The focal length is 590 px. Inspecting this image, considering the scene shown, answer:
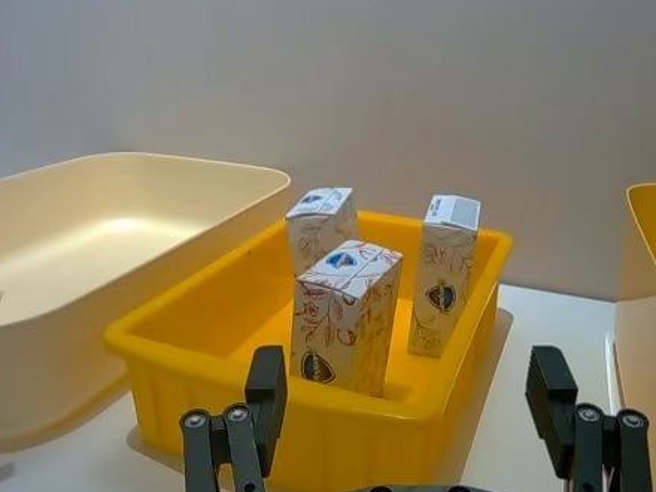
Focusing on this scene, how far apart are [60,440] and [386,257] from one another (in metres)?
0.211

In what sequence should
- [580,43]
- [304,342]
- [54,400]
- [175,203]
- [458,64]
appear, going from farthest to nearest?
[175,203] → [458,64] → [580,43] → [54,400] → [304,342]

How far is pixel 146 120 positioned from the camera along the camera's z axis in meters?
0.635

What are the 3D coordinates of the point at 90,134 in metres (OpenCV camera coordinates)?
(-0.266, -0.125, 0.678)

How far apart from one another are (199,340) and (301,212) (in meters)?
0.104

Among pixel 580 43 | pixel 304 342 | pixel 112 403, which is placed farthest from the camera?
pixel 580 43

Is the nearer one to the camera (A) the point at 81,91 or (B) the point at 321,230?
(B) the point at 321,230

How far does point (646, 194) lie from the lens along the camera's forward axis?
40.2 cm

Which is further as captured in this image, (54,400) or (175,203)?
(175,203)

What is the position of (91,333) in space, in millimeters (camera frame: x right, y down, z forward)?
(-134, 50, 343)

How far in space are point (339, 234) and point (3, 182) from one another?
350 mm

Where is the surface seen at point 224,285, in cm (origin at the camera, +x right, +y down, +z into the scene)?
(-6.8, 2.6, 39.4)

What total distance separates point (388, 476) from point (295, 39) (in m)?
0.397

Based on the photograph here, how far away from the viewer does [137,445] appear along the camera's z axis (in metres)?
0.335

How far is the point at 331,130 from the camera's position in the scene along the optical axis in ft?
1.792

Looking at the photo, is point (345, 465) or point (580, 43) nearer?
point (345, 465)

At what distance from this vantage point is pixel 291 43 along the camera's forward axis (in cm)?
53.2

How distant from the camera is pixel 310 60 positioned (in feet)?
1.740

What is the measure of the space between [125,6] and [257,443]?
0.563m

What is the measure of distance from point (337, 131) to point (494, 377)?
0.884 feet

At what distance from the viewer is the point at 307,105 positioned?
1.797ft

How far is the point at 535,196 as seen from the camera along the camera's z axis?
1.596 ft

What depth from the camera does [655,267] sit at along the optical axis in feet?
0.878
